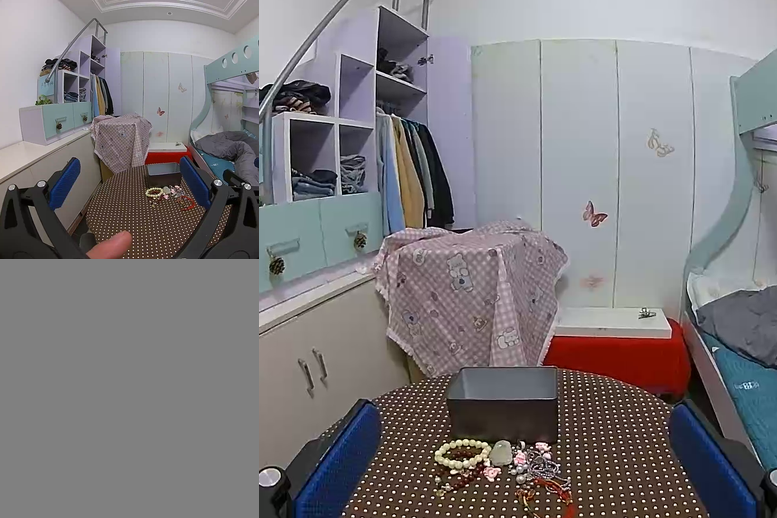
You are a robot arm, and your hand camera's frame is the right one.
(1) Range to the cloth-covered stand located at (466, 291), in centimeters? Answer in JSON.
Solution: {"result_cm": 122.6}
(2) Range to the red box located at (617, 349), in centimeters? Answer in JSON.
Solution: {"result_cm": 159.0}
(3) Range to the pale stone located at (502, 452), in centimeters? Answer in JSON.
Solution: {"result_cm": 42.6}
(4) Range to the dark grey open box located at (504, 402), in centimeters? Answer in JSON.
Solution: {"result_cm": 42.9}
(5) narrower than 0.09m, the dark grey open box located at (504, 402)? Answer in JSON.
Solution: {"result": false}
